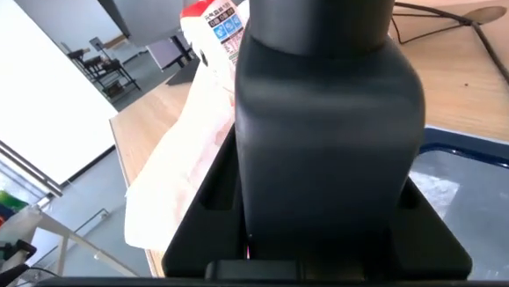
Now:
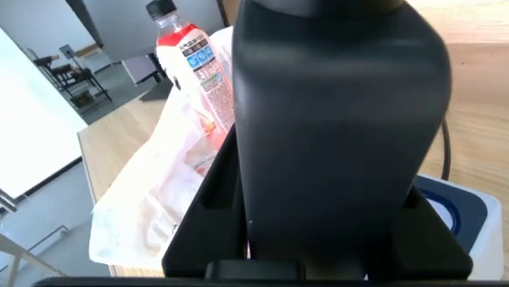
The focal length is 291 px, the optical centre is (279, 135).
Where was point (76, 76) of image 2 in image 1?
[106, 67]
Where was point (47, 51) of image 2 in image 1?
[79, 44]
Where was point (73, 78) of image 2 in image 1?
[104, 70]
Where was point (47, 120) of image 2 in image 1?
[82, 110]
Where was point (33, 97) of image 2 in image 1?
[69, 89]
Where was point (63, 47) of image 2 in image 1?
[93, 39]
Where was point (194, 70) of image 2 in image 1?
[222, 42]
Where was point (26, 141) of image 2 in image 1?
[66, 131]
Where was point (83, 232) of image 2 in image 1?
[121, 215]
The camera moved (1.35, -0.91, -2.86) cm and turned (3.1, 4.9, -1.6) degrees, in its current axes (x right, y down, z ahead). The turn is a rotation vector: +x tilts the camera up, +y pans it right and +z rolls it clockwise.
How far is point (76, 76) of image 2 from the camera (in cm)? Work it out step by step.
Same point in image 1: (106, 67)
Lens distortion: small
Without the rotation = (106, 67) rotated by (-3.1, -4.9, 1.6) degrees = (75, 75)
Shift in x = 75 - 76 = -1 px, too small to triangulate
Estimated depth ≈ 411.6 cm
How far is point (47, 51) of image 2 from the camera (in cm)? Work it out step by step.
Same point in image 1: (79, 44)
Lens distortion: small
Without the rotation = (79, 44) rotated by (-3.1, -4.9, 1.6) degrees = (46, 50)
Shift in x = 46 - 47 = -1 px, too small to triangulate
Estimated depth ≈ 370.3 cm
